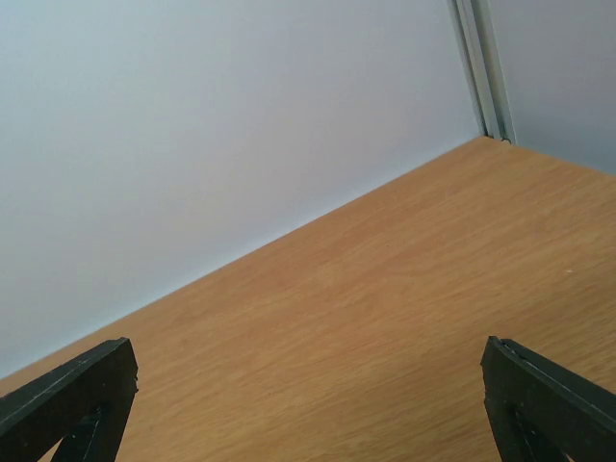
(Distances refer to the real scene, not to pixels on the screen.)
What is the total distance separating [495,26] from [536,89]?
8.1cm

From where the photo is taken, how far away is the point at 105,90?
1.319 feet

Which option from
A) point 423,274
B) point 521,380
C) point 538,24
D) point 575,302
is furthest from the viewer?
point 538,24

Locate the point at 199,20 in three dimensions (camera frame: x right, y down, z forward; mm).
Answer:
(-110, -217, 391)

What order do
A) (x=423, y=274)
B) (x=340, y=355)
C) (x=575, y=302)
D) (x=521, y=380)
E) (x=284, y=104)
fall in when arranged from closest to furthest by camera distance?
(x=521, y=380), (x=575, y=302), (x=340, y=355), (x=423, y=274), (x=284, y=104)

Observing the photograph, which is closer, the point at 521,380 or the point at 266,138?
the point at 521,380

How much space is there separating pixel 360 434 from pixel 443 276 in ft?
0.45

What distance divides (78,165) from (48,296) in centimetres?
18.9

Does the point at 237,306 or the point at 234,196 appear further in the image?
the point at 234,196

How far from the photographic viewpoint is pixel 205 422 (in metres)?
0.28

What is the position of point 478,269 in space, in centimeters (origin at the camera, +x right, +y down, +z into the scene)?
(13.4, 3.1, 29.0)

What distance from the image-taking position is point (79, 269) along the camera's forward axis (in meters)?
0.48

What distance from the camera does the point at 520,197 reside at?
34.1cm

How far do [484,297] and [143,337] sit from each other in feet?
1.18

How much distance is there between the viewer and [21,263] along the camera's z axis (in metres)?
0.46

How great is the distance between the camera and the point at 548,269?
0.26 meters

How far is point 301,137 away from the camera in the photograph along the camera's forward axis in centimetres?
46.3

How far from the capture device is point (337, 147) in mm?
477

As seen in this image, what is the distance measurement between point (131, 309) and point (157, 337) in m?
0.13

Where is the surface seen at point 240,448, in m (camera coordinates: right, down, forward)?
(-0.043, 0.146, 0.249)

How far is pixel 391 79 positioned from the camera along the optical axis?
454mm

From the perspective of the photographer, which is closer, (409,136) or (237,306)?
(237,306)

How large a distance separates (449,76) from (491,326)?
34.0cm
